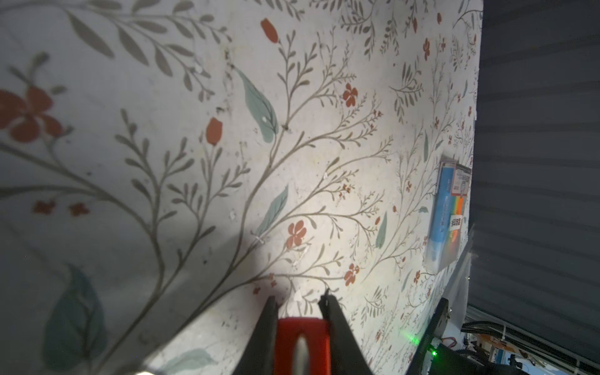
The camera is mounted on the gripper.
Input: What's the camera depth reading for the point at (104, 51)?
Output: Approx. 6.2 centimetres
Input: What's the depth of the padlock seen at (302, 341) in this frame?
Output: Approx. 7.0 centimetres
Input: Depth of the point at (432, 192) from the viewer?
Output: Approx. 27.2 centimetres
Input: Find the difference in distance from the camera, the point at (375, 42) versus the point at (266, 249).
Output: Approx. 3.5 centimetres
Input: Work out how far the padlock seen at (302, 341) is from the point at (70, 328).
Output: Approx. 7.3 centimetres
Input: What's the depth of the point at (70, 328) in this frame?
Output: Approx. 6.6 centimetres
